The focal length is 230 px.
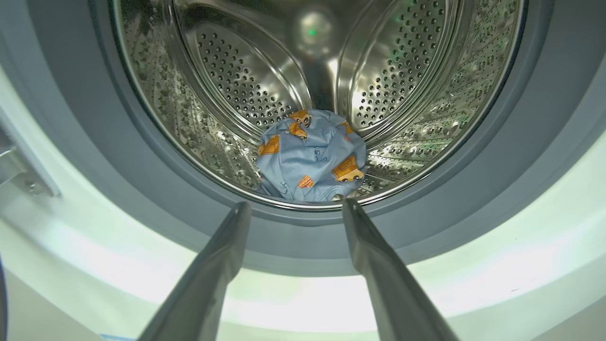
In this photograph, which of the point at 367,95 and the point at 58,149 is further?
the point at 367,95

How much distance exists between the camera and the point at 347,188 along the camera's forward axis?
0.297 m

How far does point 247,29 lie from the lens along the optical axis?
1.397 ft

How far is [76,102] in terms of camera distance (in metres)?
0.140

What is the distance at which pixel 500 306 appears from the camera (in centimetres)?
19.2

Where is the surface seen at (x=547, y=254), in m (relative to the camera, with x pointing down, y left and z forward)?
(0.070, -0.186, 0.163)

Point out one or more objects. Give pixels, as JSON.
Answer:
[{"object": "steel drum", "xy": [236, 80]}]

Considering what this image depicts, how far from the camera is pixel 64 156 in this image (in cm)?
13.3

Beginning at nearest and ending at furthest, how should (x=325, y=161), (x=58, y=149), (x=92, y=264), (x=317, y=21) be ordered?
(x=58, y=149) < (x=92, y=264) < (x=325, y=161) < (x=317, y=21)

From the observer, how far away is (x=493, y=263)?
0.176 meters

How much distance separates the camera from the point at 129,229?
0.582 feet

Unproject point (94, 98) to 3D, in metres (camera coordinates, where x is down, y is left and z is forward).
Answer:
(-0.044, 0.144, 0.156)

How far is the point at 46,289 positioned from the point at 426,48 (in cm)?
61.9

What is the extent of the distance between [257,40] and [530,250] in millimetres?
472

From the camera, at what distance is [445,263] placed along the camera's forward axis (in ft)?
0.597

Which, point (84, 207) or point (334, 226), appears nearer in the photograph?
point (84, 207)

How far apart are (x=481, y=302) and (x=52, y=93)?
351 mm

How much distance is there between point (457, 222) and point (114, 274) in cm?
30.3
